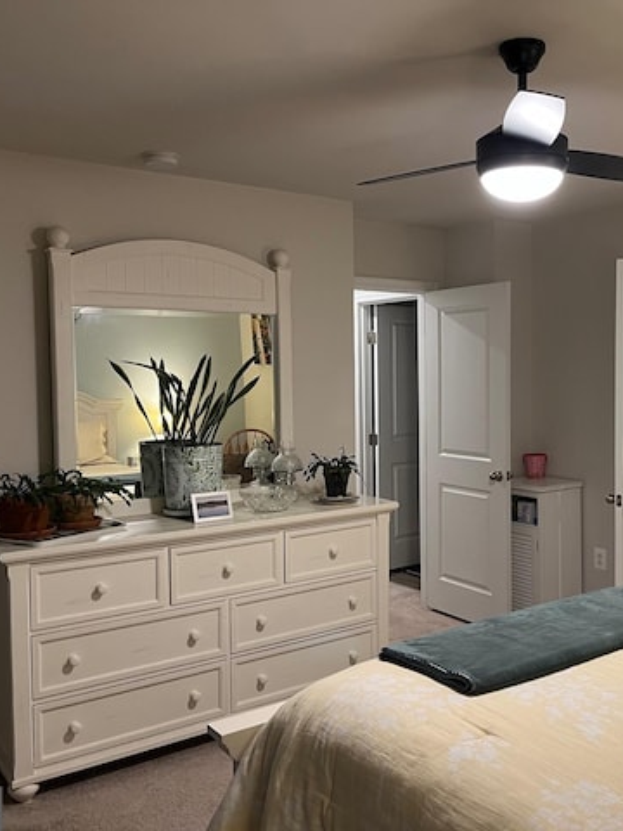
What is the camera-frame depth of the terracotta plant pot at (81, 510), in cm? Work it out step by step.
Edges: (56, 517), (101, 517)
Real span across the view: about 16.4 cm
Span in the image = 101 - 56 = 45 px
Focal length: about 850 px
Distance = focal length * real span / span in the image = 850 * 16.4 / 45 = 309.8 cm
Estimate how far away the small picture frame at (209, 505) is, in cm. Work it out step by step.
Edges: (191, 509), (232, 503)
Real span across the view: about 16.8 cm
Span in the image = sqrt((232 - 191)^2 + (509 - 503)^2) = 41 px
Distance = focal length * real span / span in the image = 850 * 16.8 / 41 = 348.3 cm
